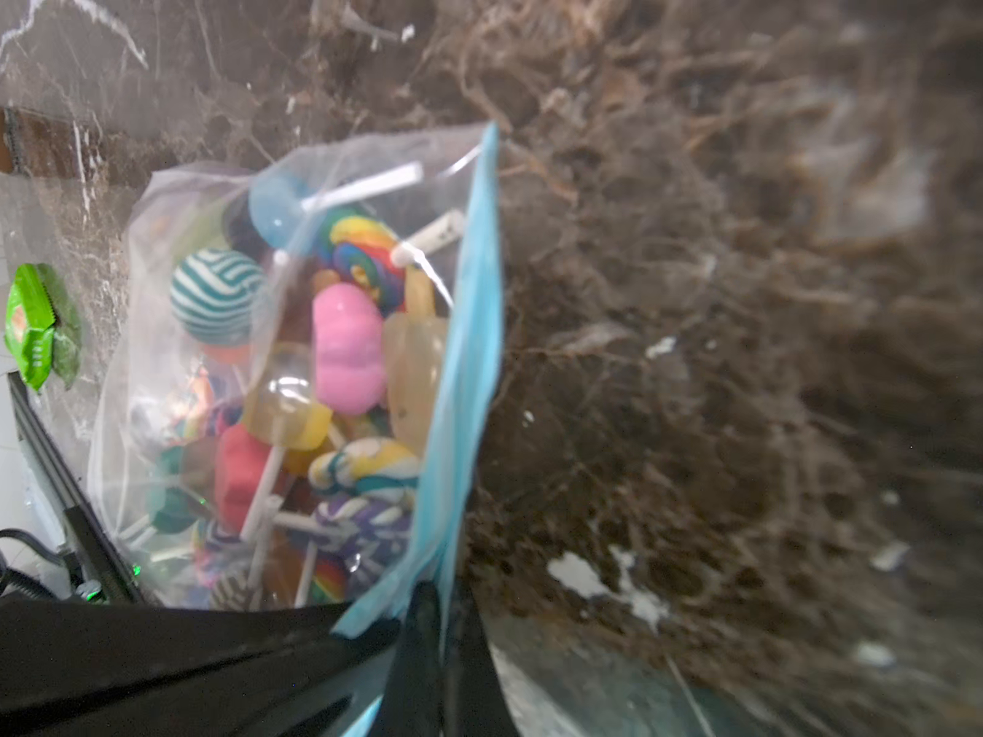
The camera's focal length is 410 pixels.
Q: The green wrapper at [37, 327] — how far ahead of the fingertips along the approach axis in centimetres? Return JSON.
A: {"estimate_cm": 19.6}
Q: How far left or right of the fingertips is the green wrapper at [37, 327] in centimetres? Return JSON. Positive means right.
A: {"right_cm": -27.7}
